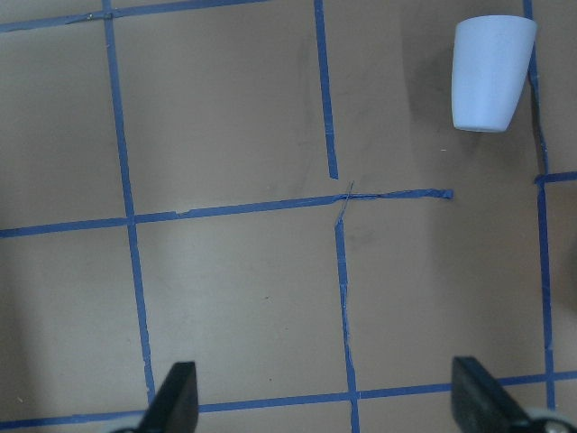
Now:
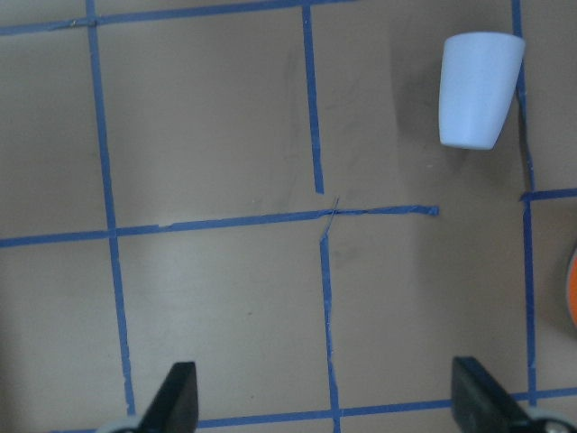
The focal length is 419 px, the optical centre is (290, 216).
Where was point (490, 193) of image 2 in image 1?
[504, 176]
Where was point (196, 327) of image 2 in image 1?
[214, 311]
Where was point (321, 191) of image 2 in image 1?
[335, 176]
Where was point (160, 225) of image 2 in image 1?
[178, 212]
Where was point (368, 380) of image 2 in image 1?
[384, 363]
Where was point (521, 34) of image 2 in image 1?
[532, 17]
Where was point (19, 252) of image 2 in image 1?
[41, 240]
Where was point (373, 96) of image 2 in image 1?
[386, 81]
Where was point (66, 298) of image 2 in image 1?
[87, 284]
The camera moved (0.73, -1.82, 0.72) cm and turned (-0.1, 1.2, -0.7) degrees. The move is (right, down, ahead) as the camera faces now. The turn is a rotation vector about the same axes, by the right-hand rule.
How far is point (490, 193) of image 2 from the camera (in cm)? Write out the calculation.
Match in image 1: (504, 176)
Lens distortion: small
With the camera's turn undone = (504, 176) rotated by (0.1, -1.2, 0.7) degrees = (494, 178)
Disparity in y = 178 − 193 = -15 px
Pixels from centre = 178 − 216 = -38 px
Depth = (focal length × move down − pixels from centre × move ahead) / disparity = (419 × (-1.82) − (-38) × 0.72) / (-15) = (-762.58 − (-27.36)) / (-15) = -735.22 / (-15) = 49.0 cm
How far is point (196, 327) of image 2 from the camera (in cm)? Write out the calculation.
Match in image 1: (214, 311)
Lens distortion: small
With the camera's turn undone = (214, 311) rotated by (0.1, -1.2, 0.7) degrees = (204, 310)
Disparity in y = 310 − 327 = -17 px
Pixels from centre = 310 − 216 = 94 px
Depth = (focal length × move down − pixels from centre × move ahead) / disparity = (419 × (-1.82) − 94 × 0.72) / (-17) = (-762.58 − 67.68) / (-17) = -830.26 / (-17) = 48.8 cm
